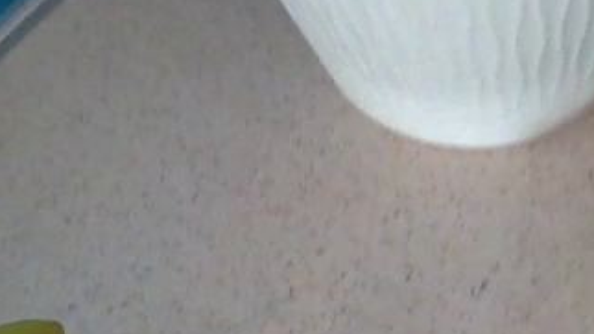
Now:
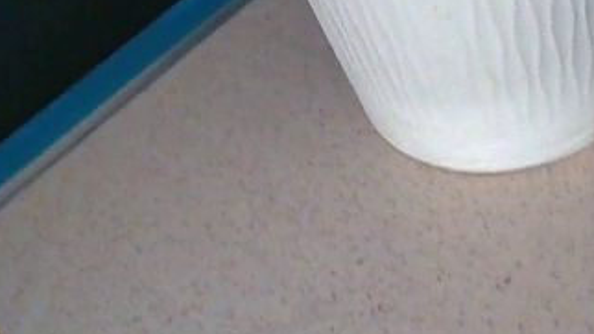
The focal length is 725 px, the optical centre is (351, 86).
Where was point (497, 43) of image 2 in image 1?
[493, 51]
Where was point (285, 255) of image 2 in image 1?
[234, 237]
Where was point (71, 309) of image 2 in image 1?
out of view
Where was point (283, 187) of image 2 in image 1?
[228, 149]
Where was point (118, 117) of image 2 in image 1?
[30, 40]
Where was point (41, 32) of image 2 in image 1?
out of view
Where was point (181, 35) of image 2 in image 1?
out of view
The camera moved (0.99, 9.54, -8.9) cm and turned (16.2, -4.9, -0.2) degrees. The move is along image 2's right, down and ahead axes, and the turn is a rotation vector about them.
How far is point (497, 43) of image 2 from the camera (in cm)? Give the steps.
In image 1: (493, 51)
Lens distortion: small
Without the rotation = (493, 51) rotated by (-16.2, 4.9, 0.2) degrees = (564, 261)
Parallax in y = 261 - 43 = 218 px
Pixels from centre = 261 - 86 = 175 px
Depth = (focal length * move down - pixels from centre * move ahead) / parallax = (725 * 9.54 - 175 * (-8.9)) / 218 = (6916.5 - (-1557.5)) / 218 = 8474 / 218 = 38.9 cm
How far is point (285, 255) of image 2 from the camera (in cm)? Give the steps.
In image 1: (234, 237)
Lens distortion: small
Without the rotation = (234, 237) rotated by (-16.2, 4.9, 0.2) degrees = (287, 468)
Parallax in y = 468 - 255 = 213 px
Pixels from centre = 468 - 86 = 382 px
Depth = (focal length * move down - pixels from centre * move ahead) / parallax = (725 * 9.54 - 382 * (-8.9)) / 213 = (6916.5 - (-3399.8)) / 213 = 10316.3 / 213 = 48.4 cm
